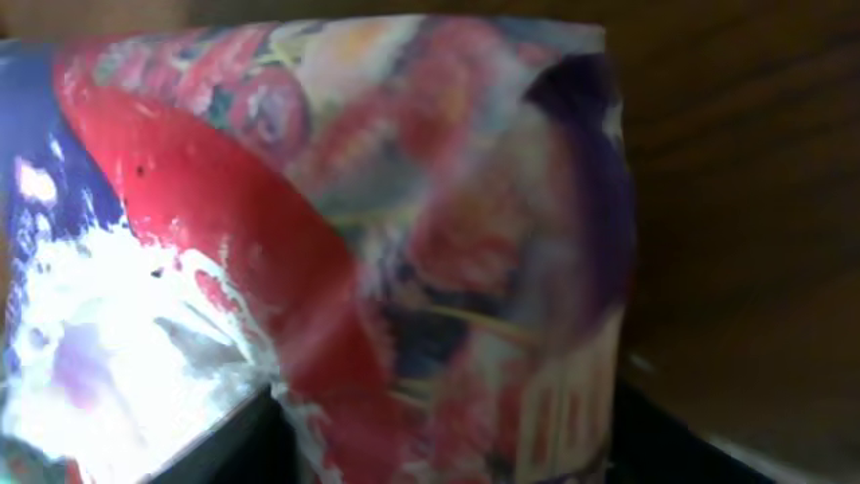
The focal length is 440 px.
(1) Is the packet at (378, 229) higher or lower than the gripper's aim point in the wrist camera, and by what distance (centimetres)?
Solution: up: 4.9 centimetres
